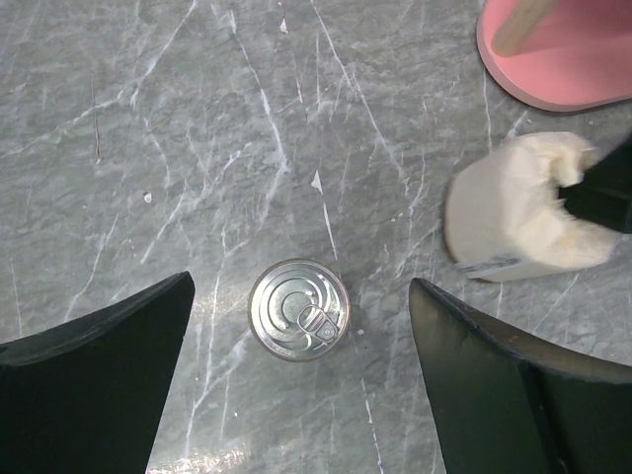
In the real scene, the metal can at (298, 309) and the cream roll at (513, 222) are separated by 18 cm, point to point.
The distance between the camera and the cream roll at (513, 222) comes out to 30 cm.
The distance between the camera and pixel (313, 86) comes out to 44 cm.
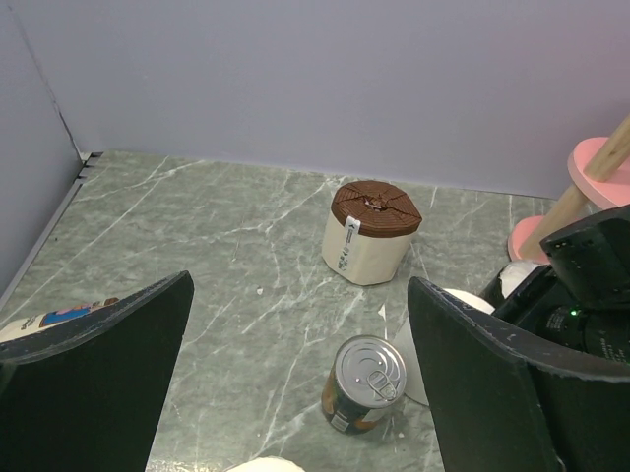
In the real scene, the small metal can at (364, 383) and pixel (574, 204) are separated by 38 cm, point to point.
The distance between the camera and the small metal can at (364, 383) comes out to 37 cm.
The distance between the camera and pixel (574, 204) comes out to 51 cm.
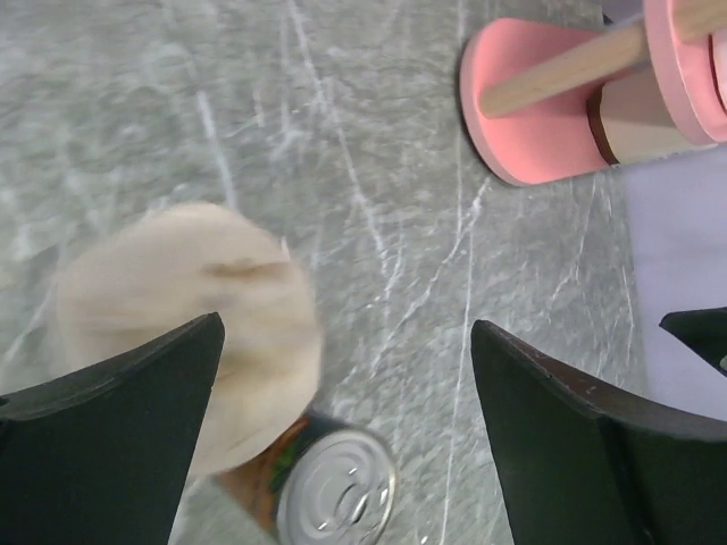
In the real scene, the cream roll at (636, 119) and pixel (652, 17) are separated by 24 cm, point to point.
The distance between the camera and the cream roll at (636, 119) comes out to 51 cm.
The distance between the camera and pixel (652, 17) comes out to 31 cm.
